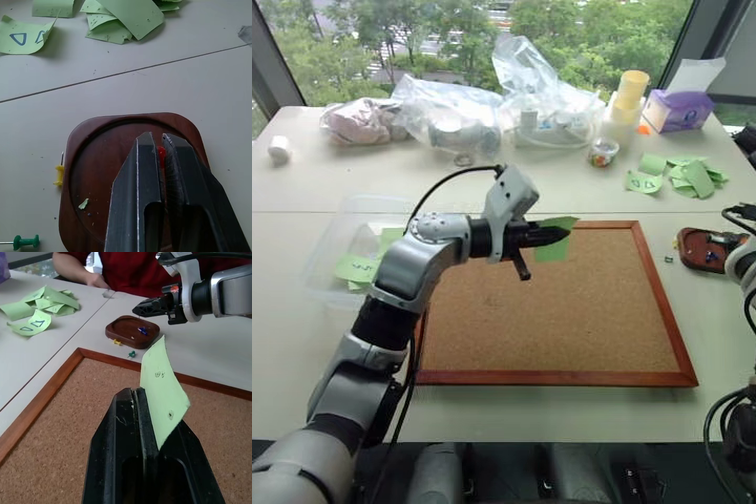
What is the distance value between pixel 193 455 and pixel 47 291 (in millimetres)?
510

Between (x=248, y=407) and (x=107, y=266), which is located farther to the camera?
(x=107, y=266)

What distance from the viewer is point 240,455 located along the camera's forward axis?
21.8 cm

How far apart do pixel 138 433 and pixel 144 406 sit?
0.01m

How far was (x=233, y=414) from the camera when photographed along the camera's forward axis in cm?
26.4

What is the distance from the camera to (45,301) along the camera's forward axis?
46.7 cm

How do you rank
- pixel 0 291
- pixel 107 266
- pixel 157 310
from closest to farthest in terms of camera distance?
pixel 157 310 → pixel 0 291 → pixel 107 266

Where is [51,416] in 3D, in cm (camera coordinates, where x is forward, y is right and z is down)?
(22.8, -8.3, 4.3)

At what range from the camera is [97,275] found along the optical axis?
2.132ft

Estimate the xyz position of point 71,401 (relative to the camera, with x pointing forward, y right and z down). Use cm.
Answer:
(24.8, -6.6, 2.9)

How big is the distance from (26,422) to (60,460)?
2.41 inches

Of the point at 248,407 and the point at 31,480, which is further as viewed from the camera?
the point at 248,407

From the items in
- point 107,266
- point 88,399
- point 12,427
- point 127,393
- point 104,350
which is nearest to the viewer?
point 127,393

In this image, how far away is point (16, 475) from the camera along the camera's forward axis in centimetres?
17.5

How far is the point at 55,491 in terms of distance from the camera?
0.558ft

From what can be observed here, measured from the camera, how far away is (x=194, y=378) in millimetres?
308

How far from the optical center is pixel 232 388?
0.30 meters

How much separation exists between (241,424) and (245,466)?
58mm

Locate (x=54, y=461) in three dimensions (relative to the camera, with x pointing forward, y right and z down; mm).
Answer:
(188, -67, 78)

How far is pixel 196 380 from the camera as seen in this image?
0.31m

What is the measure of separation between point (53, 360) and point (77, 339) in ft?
0.27

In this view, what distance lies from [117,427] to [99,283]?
26.30 inches
